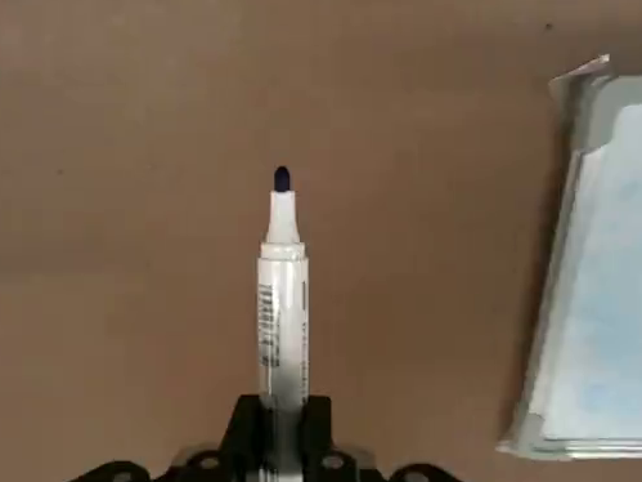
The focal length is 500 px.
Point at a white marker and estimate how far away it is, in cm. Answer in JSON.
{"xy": [282, 259], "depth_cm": 13.8}
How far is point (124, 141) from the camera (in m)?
0.32
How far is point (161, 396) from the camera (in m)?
0.40
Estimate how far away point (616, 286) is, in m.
0.35
